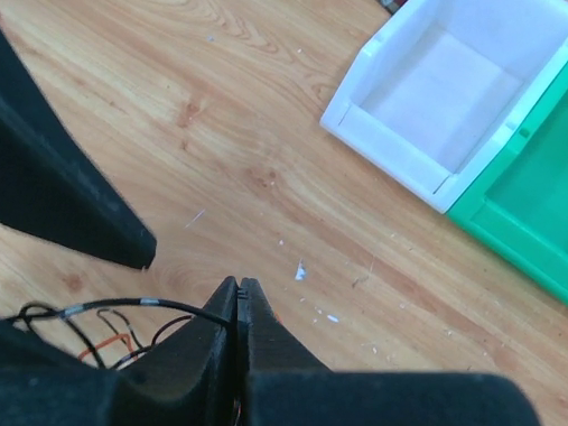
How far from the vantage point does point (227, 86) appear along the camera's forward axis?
1.400ft

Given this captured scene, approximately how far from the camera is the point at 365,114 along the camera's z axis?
1.220ft

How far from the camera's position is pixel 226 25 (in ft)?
1.477

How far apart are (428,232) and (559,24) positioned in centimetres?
18.9

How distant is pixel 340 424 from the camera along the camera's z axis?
0.105 ft

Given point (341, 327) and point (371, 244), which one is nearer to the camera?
point (341, 327)

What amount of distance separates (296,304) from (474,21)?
0.292 m

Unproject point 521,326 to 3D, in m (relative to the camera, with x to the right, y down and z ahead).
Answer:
(0.180, 0.086, 0.369)

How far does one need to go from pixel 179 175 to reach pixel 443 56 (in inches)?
10.33

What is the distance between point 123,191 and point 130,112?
7.3cm

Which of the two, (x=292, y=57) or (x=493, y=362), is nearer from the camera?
(x=493, y=362)

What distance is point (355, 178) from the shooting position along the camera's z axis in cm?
40.4

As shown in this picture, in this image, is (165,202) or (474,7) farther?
(474,7)

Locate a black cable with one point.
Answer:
[128,301]

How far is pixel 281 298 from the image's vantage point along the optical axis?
1.196 ft

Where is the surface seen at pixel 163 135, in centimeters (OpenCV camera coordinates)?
(-10.3, -6.6, 40.6)

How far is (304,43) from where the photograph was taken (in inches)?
17.67

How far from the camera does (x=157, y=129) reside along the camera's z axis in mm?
408
